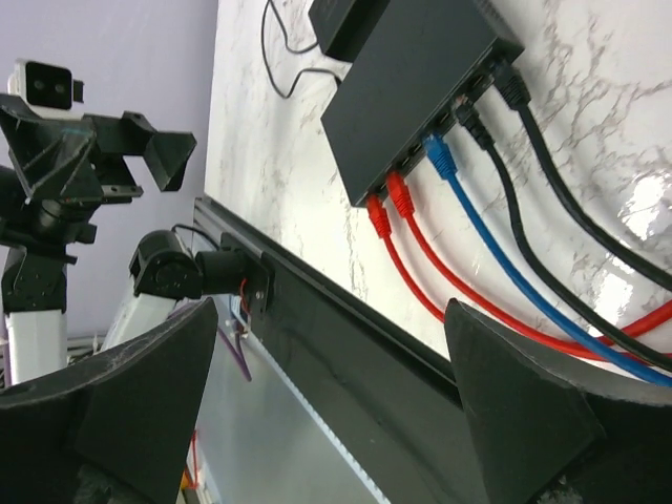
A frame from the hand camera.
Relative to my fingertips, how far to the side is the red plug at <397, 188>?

Measured sideways from the fingers, the position of the red plug at <397, 188> is 49 millimeters to the right.

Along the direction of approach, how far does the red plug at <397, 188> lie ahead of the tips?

Measured along the approach axis, the fingertips are short of the red plug at <397, 188> by 148 millimeters.

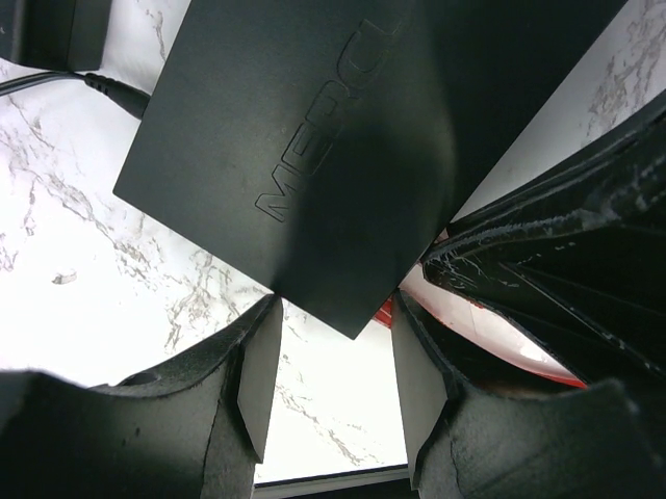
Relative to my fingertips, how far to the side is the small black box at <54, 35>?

Measured sideways from the fingers, the position of the small black box at <54, 35> is 84 millimeters to the left.

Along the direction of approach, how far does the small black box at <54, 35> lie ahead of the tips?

Measured along the approach axis, the fingertips are short of the small black box at <54, 35> by 47 millimeters.

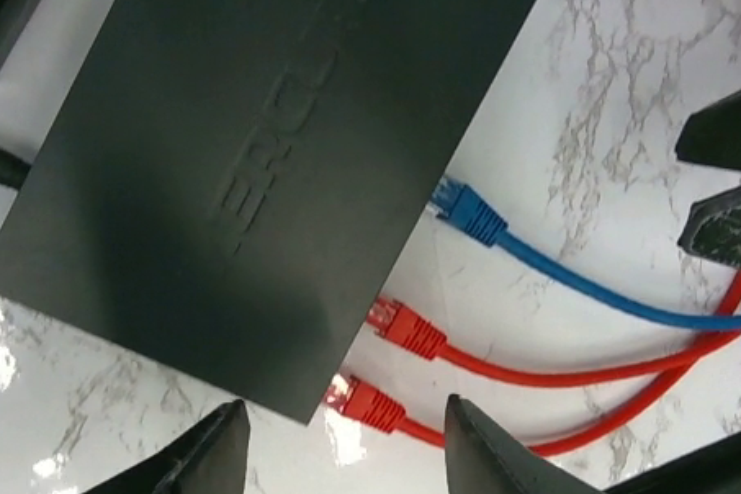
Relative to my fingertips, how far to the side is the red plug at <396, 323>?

Measured sideways from the fingers, the position of the red plug at <396, 323> is 17 millimeters to the right.

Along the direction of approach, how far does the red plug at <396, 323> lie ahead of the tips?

Measured along the approach axis, the fingertips are short of the red plug at <396, 323> by 56 millimeters.

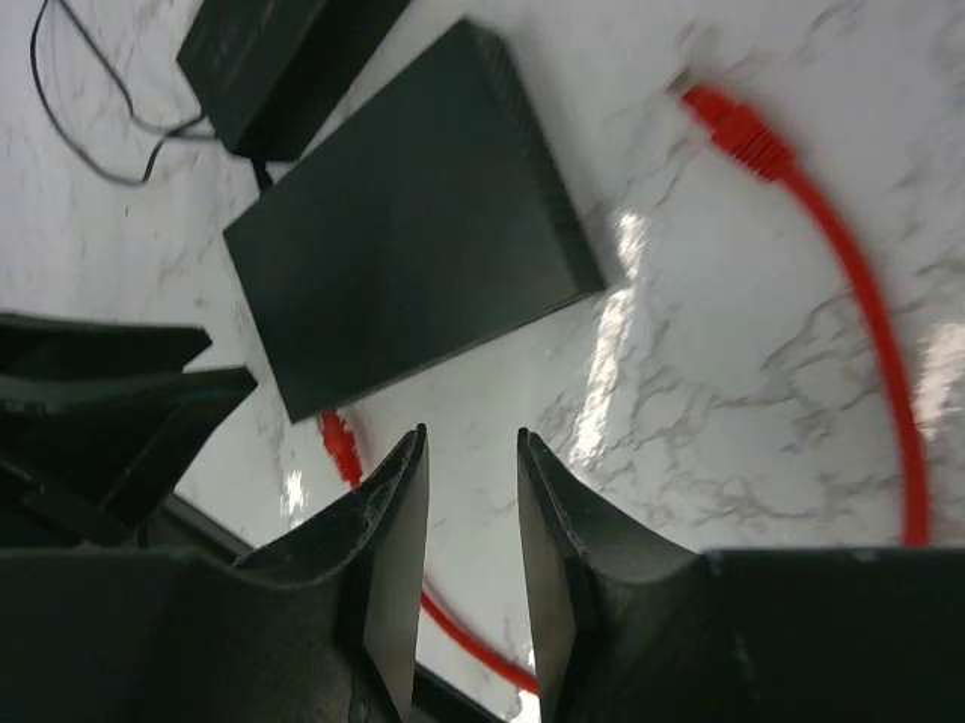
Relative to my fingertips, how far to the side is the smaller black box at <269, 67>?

Measured sideways from the fingers, the position of the smaller black box at <269, 67> is 79 millimeters to the left.

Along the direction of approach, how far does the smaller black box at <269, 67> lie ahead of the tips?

Measured along the approach axis, the fingertips are short of the smaller black box at <269, 67> by 156 millimeters.

